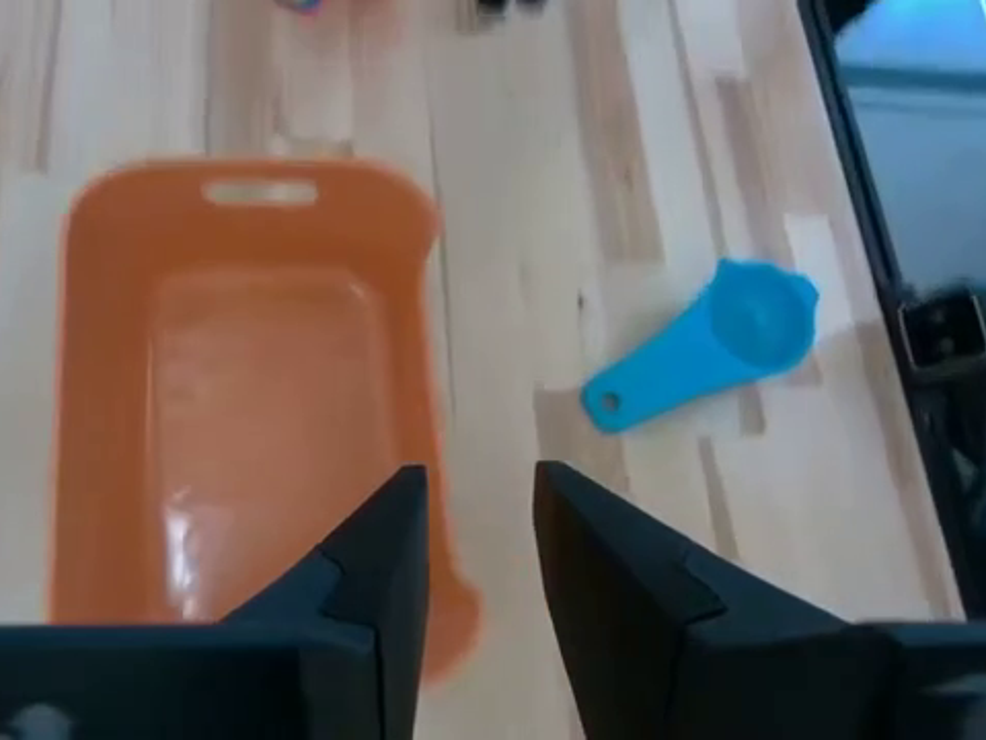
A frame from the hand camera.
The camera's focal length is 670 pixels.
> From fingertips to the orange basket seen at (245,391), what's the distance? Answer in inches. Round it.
Around 9 inches.
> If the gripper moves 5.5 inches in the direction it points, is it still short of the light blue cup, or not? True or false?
True.
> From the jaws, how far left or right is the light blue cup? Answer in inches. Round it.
Right 6 inches.
